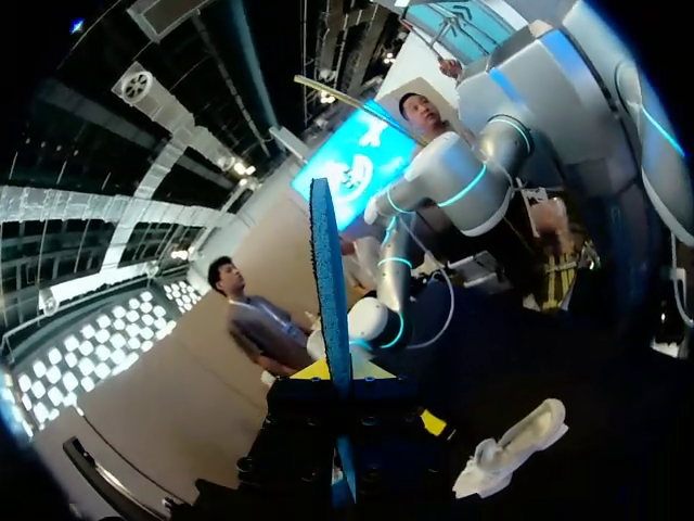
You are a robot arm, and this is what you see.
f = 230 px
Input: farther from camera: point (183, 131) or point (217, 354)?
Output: point (183, 131)
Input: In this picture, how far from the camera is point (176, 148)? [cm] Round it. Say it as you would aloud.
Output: two hundred ninety-five centimetres
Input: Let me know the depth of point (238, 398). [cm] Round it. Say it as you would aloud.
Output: one hundred ninety-three centimetres
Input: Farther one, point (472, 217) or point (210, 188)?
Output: point (210, 188)
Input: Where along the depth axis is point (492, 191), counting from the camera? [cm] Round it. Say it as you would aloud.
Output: thirty-two centimetres
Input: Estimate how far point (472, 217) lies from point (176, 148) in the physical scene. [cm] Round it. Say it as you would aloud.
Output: four hundred seventy-one centimetres
